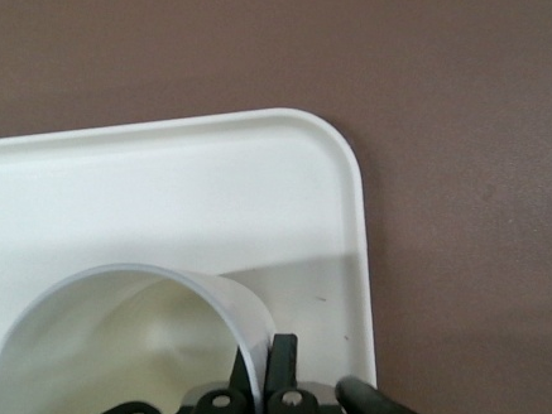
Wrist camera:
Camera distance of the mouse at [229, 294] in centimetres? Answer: Not in this picture
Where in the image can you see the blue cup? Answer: Not in frame
What is the depth value of pixel [60, 371] in centimetres? Answer: 16.2 centimeters
Camera distance of pixel [145, 351] in centimetres? Answer: 20.4 centimeters
Give a pixel on the tray, and its distance along the optical axis in centimetres. Answer: [143, 192], 21.9 centimeters
Locate the cup and estimate the distance from the camera (centimetres). Answer: [108, 367], 18.5 centimeters
